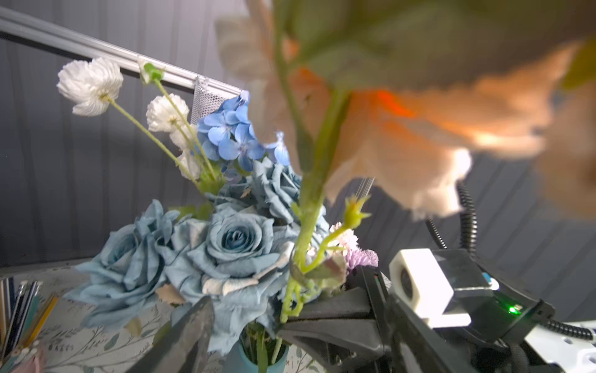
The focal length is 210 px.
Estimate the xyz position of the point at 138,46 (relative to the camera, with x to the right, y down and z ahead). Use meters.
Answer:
(-0.323, -0.264, 0.420)

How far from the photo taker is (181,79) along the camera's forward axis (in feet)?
1.496

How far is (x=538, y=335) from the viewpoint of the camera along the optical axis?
0.215m

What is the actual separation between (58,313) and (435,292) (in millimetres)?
648

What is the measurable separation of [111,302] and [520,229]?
95.3 centimetres

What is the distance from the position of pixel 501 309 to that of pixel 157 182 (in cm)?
66.8

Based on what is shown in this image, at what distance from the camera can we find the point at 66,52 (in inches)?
14.86

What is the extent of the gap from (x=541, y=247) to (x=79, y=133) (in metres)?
1.223

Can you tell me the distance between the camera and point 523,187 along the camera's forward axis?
2.054 feet

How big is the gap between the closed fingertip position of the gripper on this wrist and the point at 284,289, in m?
0.075

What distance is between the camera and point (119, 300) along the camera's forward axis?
0.134 metres

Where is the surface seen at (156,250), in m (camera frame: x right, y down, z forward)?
(-0.097, 0.040, 0.142)

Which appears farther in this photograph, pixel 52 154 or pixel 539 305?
pixel 52 154

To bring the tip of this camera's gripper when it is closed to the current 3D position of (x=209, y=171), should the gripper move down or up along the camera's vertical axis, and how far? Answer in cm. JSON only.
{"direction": "up", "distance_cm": 6.8}

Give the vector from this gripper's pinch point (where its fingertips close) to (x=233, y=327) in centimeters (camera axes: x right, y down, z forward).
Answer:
(-4.5, 4.1, 5.3)

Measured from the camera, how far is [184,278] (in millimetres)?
140

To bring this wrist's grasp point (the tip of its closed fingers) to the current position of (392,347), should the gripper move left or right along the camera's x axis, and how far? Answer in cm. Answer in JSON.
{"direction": "right", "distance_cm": 3.9}

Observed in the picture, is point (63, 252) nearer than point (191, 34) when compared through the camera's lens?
No

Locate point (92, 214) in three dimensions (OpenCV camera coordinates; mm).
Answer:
(-502, 63, 508)

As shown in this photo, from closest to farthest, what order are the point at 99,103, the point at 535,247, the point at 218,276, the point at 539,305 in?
the point at 218,276, the point at 539,305, the point at 99,103, the point at 535,247

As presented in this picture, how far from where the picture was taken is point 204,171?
24.5 centimetres

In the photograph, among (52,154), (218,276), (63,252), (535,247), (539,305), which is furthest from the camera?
(535,247)

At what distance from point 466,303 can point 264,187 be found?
14.4cm

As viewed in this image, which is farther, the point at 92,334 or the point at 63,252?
the point at 63,252

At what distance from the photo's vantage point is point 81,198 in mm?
484

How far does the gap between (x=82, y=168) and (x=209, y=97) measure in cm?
31.5

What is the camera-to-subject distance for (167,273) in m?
0.137
